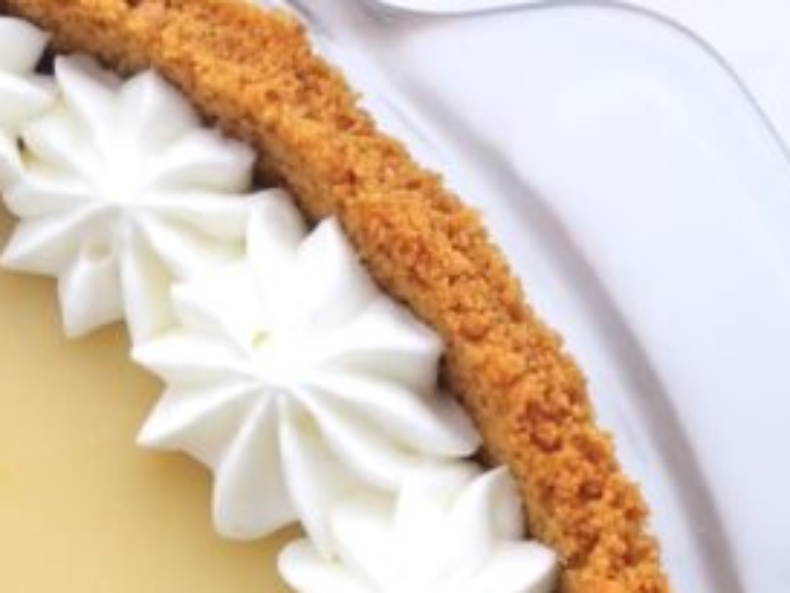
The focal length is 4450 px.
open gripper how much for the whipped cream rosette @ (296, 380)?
0.030 m
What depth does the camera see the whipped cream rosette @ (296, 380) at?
0.442 m
